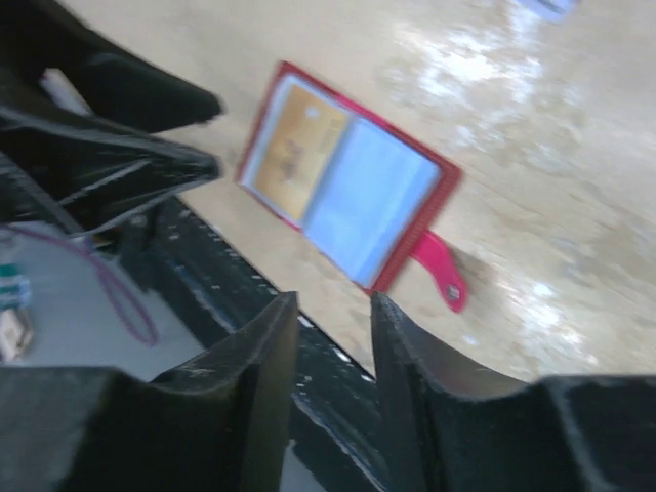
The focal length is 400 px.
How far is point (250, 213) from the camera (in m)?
0.34
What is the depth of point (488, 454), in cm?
4.8
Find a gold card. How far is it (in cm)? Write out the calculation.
Location: (311, 127)
Opposite edges: (273, 201), (322, 99)
Apparent size = √((322 − 273)² + (201 − 99)²) = 113 px
True size ≈ 8.7 cm
Depth = focal length × true size / apparent size = 400 × 8.7 / 113 = 30.8 cm
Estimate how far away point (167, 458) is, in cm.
4.9
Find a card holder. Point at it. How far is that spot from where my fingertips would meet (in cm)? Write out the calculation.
Where the fingertips would meet: at (332, 300), depth ≈ 14.9 cm
Card holder: at (354, 183), depth ≈ 26.8 cm
Ahead = object depth − fingertip depth = 26.8 − 14.9 = 11.9 cm
Right of the fingertips ≈ 1.3 cm
Down from the fingertips ≈ -6.3 cm
Total distance = √(ahead² + right² + down²) = √(11.9² + 1.3² + (-6.3)²) = 13.5 cm
